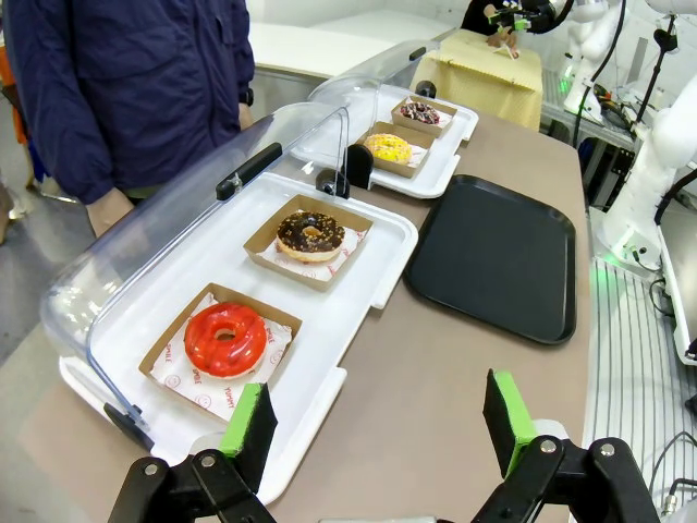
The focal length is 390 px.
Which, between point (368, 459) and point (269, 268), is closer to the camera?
point (368, 459)

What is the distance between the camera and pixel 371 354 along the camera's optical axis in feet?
1.505

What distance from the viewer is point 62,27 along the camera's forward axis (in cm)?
36.3

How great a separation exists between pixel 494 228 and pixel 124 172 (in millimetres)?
640

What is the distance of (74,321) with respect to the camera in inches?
9.71

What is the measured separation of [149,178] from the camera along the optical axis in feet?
1.923

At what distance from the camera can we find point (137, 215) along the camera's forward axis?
0.325 metres

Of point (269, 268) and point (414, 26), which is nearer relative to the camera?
point (269, 268)

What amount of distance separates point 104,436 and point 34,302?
1470 mm

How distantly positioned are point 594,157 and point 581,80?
0.600m

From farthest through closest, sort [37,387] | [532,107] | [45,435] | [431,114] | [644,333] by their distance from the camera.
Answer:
[532,107] → [37,387] → [431,114] → [644,333] → [45,435]

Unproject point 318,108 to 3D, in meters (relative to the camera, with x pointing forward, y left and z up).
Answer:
(0.471, 0.049, 0.224)

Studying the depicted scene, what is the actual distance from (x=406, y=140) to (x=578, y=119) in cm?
142.3

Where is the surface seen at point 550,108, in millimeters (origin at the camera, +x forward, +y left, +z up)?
(1718, -997, 892)

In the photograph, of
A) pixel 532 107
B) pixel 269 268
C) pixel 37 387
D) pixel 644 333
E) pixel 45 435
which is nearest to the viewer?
pixel 45 435

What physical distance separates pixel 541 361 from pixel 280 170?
1.759ft

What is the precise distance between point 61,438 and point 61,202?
203.1 centimetres

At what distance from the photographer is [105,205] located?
0.542 metres

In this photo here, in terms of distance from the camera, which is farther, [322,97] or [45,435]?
[322,97]

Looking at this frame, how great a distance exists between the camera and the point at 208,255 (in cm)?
53.2

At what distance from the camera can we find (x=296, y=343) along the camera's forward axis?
1.478ft

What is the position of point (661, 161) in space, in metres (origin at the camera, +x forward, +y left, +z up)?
(0.688, -0.708, 0.279)

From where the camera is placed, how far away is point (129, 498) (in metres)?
0.076
